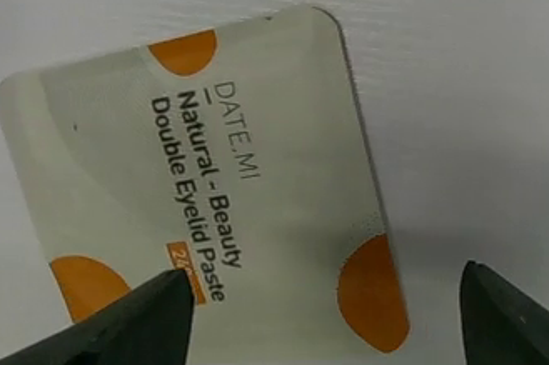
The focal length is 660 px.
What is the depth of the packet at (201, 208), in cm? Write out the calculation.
Actual size ≈ 9.7 cm
Endpoints: (162, 44), (238, 359)
Size in the image = √((238 − 162)² + (359 − 44)²) = 324 px
Depth = focal length × actual size / size in the image = 660 × 9.7 / 324 = 19.8 cm
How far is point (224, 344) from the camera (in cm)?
20.5
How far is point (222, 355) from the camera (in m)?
0.206
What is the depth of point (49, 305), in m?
0.217
